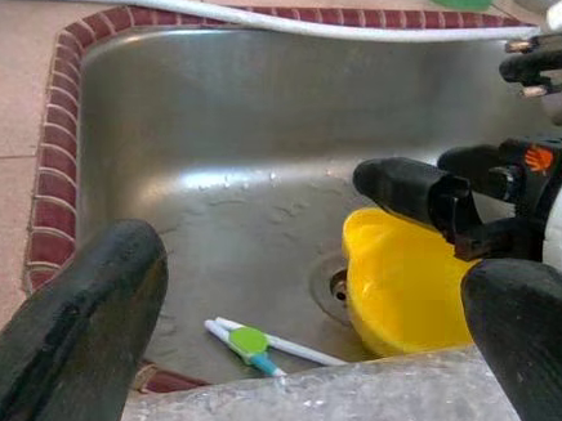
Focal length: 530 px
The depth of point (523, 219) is 0.213m.
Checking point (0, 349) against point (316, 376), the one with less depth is point (0, 349).
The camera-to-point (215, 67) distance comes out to 0.412m.
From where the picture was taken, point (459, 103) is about 0.488m away.
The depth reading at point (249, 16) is 0.398m.
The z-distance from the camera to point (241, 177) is 0.468m.
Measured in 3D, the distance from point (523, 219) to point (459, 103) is 0.301m.
